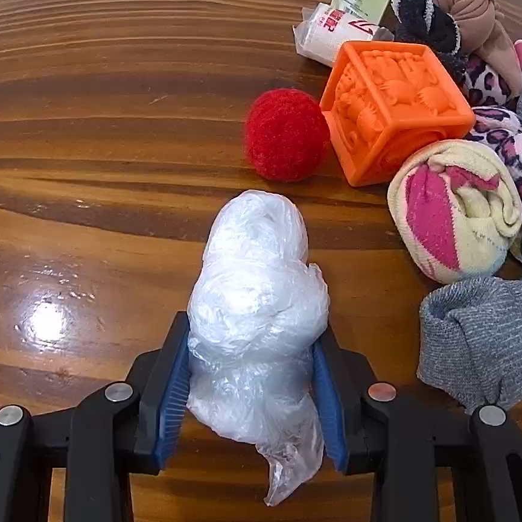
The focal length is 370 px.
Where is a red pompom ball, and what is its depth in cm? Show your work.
Position in the image: (286, 129)
Edges: (245, 135), (329, 135)
Apparent size = 329 - 245 = 84 px
True size ≈ 3.5 cm
Depth = focal length × true size / apparent size = 370 × 3.5 / 84 = 15.4 cm
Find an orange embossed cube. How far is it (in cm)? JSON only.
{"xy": [390, 99], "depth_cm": 13.3}
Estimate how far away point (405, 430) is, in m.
0.064
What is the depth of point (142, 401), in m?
0.075
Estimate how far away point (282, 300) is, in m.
0.095
